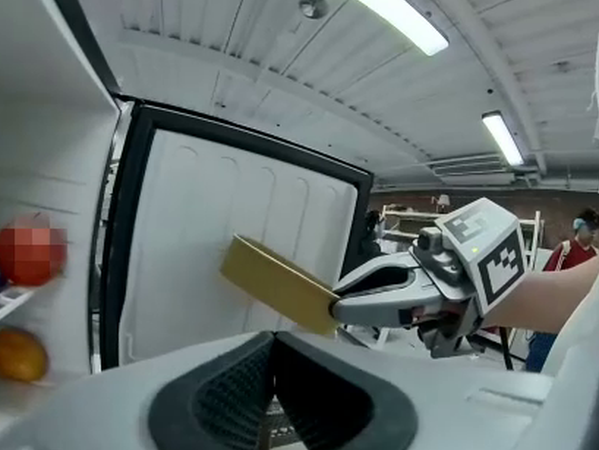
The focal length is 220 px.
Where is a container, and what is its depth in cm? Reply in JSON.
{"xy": [277, 285], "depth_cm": 21.8}
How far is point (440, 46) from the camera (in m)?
1.054
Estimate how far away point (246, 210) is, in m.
0.325
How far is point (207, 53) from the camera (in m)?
2.125
